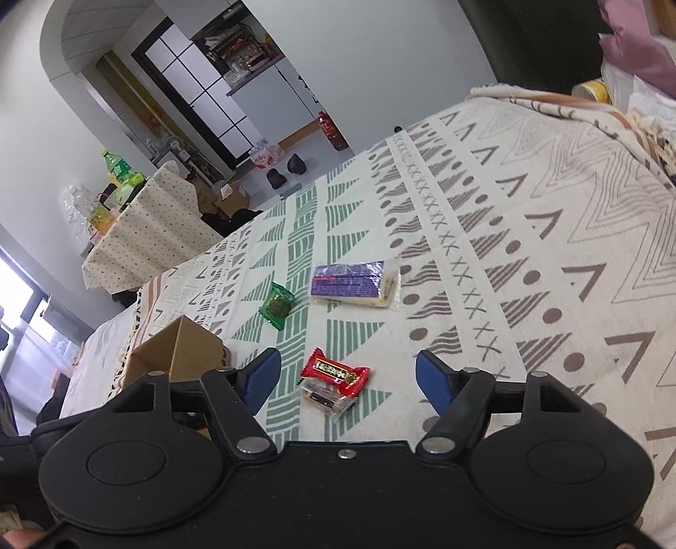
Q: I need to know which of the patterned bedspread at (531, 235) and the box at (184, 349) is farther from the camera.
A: The box is further away.
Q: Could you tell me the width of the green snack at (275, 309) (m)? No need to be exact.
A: I'd estimate 0.04 m.
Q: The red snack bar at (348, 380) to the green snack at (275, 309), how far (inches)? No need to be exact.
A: I get 7 in.
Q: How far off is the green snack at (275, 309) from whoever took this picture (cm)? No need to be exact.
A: It's 42 cm away.
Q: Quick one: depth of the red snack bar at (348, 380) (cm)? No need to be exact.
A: The depth is 29 cm.
